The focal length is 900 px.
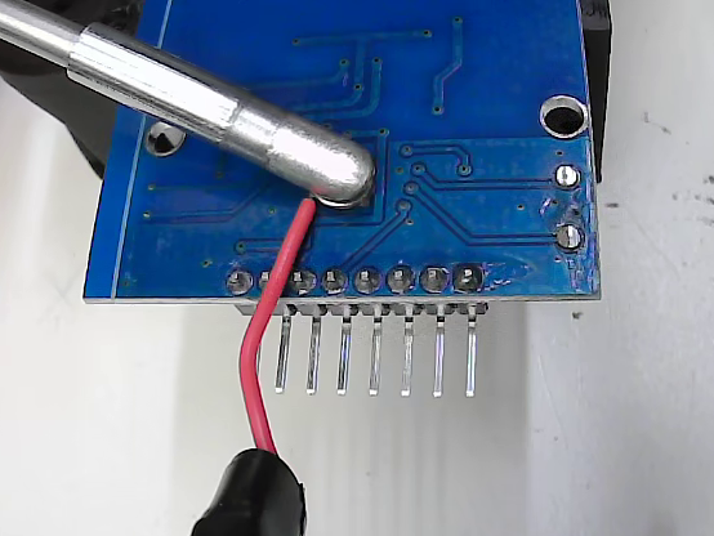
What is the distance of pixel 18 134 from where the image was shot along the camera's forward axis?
0.27 m

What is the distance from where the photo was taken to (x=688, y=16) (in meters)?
0.23

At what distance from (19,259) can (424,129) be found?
154 millimetres

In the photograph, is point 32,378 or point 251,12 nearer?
point 251,12

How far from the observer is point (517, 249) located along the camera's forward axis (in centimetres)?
13.9

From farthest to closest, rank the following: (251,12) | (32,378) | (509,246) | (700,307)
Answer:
(32,378) > (700,307) > (251,12) > (509,246)

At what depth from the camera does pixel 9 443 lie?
230mm

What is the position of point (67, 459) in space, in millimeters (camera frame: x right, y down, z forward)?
(-78, 51, 224)

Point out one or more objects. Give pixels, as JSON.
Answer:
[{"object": "wire", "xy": [250, 351]}]

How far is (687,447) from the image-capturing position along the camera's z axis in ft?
0.61

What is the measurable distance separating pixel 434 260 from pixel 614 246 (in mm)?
86

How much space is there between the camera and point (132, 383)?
0.23m

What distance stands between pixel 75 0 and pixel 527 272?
0.12 meters

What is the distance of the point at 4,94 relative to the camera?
28.1 centimetres

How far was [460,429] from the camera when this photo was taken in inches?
7.97

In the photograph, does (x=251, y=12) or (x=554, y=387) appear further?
(x=554, y=387)

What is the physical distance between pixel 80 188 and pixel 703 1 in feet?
0.64

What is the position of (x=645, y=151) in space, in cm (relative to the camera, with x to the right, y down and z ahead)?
(7.4, -3.0, 21.8)
